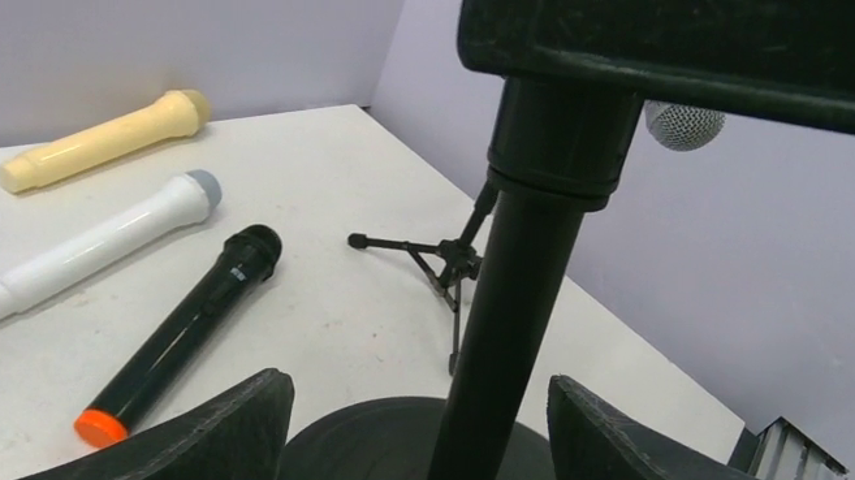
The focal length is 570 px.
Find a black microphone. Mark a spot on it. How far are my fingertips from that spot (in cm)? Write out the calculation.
Where the fingertips would meet: at (416, 383), depth: about 14.9 cm
Black microphone: at (249, 256), depth: about 49.3 cm
Ahead = object depth - fingertip depth = 49.3 - 14.9 = 34.4 cm
Right of the fingertips: about -15.8 cm
Down from the fingertips: about -7.1 cm
Distance = sqrt(ahead^2 + right^2 + down^2) = sqrt(34.4^2 + (-15.8)^2 + (-7.1)^2) = 38.5 cm
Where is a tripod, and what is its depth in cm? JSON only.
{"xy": [456, 250], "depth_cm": 57.3}
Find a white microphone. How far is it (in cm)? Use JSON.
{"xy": [685, 126], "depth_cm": 36.1}
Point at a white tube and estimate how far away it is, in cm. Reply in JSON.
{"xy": [180, 207], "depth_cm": 51.9}
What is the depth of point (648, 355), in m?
0.691
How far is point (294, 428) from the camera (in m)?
0.441
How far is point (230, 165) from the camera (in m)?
0.642
